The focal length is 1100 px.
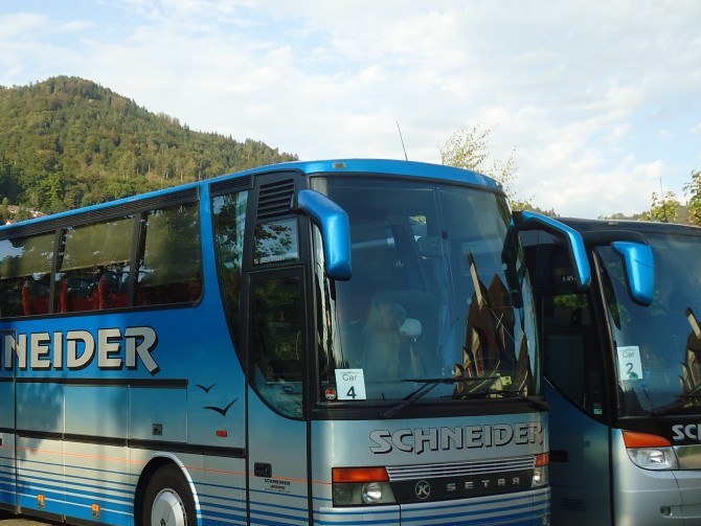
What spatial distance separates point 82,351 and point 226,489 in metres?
2.82

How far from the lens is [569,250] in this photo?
9654 millimetres

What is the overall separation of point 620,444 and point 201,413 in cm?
374

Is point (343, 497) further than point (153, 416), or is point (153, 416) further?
point (153, 416)

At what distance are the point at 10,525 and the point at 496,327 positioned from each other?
7.58m

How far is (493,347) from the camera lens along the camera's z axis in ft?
28.4

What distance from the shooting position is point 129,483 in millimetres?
10018

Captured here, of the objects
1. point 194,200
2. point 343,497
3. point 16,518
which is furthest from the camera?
point 16,518

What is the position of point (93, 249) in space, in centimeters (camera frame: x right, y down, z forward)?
(-257, -14, 1091)

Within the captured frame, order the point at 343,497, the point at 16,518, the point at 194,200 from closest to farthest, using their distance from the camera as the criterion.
1. the point at 343,497
2. the point at 194,200
3. the point at 16,518

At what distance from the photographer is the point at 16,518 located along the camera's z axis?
46.5ft

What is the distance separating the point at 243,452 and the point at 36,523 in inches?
241

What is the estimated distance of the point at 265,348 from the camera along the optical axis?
333 inches

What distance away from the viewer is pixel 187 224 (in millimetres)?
9670

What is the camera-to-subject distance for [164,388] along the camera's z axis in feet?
31.5

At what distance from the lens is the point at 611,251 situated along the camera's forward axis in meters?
10.4

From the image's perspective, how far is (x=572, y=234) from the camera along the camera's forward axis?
9419mm

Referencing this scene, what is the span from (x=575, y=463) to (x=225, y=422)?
3.44 metres

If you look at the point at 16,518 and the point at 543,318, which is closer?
the point at 543,318

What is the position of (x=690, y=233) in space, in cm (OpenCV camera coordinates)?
(331, -28, 1086)

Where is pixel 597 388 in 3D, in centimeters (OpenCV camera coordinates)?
(226, 115, 1006)

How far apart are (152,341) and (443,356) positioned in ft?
9.60
